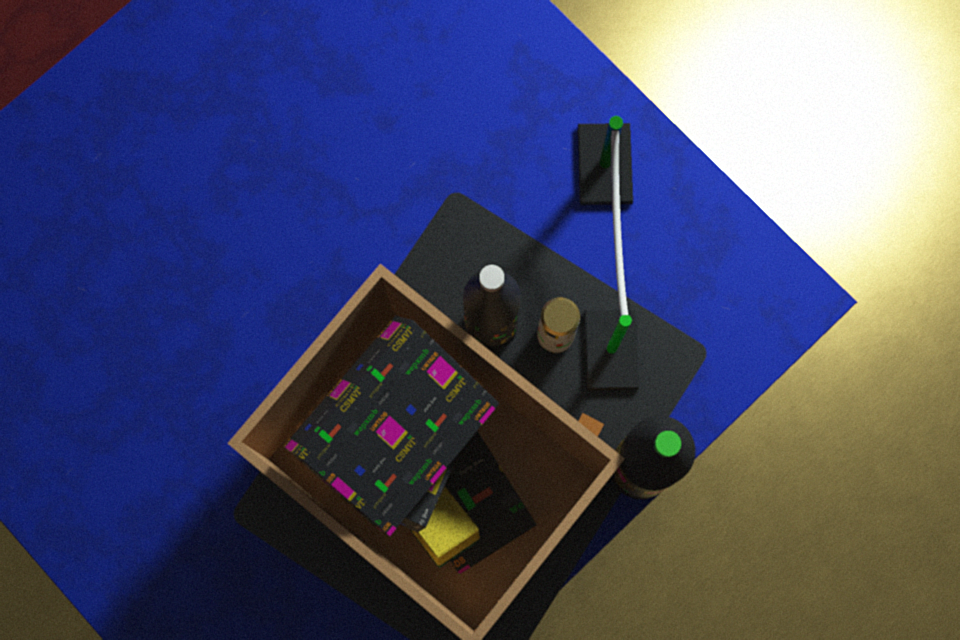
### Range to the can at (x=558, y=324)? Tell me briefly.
Maybe 1.86 m.

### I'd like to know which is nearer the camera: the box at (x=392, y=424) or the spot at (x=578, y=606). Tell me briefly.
The box at (x=392, y=424), by the look of it.

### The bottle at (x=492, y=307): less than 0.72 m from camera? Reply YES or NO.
NO.

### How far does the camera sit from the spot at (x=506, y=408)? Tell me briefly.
Somewhere near 1.97 m.

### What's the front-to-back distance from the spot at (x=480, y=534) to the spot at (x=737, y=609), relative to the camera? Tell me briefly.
The spot at (x=737, y=609) is 0.80 m farther back.

